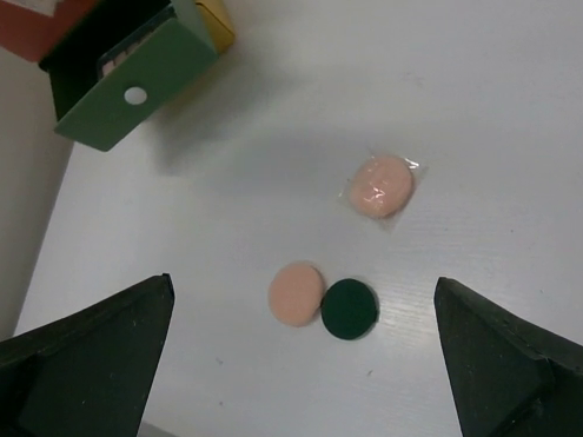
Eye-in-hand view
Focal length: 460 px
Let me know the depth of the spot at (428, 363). 35.4cm
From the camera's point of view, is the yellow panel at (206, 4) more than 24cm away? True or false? True
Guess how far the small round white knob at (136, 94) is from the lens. 49.1cm
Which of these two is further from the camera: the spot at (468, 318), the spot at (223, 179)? The spot at (223, 179)
